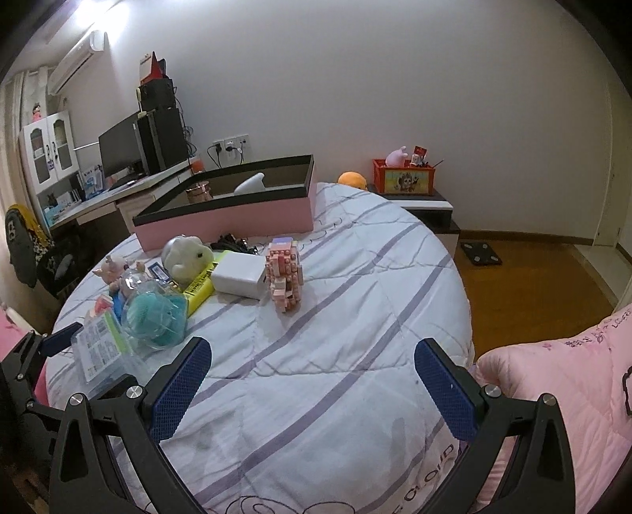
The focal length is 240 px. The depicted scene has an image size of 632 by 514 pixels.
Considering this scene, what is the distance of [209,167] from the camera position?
4.627 feet

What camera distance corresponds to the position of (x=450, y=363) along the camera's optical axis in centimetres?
8.0

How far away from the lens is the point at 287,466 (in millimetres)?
96

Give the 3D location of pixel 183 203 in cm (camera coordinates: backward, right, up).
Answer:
(-44.7, -26.6, 14.1)

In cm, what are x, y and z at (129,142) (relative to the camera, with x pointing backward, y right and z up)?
(-113.5, -123.0, 87.2)

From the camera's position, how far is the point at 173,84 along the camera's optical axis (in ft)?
3.453

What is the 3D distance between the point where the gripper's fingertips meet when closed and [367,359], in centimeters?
4.5

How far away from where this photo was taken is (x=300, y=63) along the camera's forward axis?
1.003 m

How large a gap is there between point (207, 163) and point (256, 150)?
0.348 metres

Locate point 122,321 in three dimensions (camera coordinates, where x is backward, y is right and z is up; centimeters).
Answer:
(-17.0, -17.1, -4.5)

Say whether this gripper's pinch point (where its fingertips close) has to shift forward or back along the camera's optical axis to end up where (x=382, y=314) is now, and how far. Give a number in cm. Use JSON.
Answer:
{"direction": "forward", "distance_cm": 4.9}

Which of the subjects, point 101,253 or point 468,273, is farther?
point 101,253

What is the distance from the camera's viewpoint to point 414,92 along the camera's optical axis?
1040mm

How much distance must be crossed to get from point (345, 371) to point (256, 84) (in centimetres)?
152.9

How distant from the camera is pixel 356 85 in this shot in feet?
3.491

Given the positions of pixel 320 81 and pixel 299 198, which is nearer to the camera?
pixel 299 198

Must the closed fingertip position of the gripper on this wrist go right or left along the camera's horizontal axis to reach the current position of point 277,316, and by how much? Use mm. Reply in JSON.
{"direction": "left", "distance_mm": 28}

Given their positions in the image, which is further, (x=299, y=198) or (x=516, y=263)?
(x=516, y=263)

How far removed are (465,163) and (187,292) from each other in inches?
66.77

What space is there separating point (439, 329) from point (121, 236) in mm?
2634

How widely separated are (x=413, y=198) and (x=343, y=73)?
82.3cm

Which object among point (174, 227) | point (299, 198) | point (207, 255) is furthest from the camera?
point (174, 227)

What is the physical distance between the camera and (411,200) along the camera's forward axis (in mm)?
1152

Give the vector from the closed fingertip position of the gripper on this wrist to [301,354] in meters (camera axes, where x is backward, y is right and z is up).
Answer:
(-0.029, -0.007, -0.020)

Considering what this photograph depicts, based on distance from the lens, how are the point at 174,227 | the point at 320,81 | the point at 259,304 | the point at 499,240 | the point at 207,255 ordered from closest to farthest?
the point at 259,304
the point at 207,255
the point at 174,227
the point at 320,81
the point at 499,240

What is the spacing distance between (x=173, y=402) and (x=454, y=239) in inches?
54.20

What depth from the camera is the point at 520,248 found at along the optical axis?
139.4 centimetres
